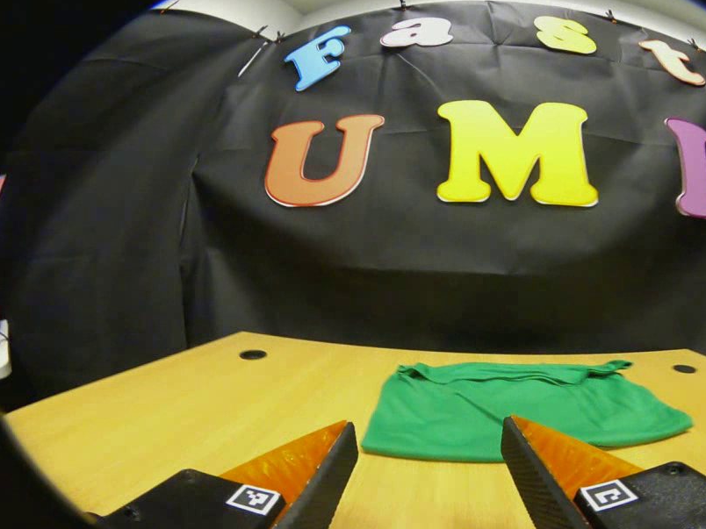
- viewer distance to the point at <366, 330>: 636 millimeters
- closer: the point at <524, 337> or the folded green shirt at pixel <517, 405>: The folded green shirt at pixel <517, 405>
- the point at <247, 391> distance to camera: 339 millimeters
- the point at <396, 160> distance to camera: 629 millimeters
- measured depth of the point at <294, 144>: 720 millimeters
- farther from lens, the point at <653, 335> or the point at <569, 110>: The point at <569, 110>
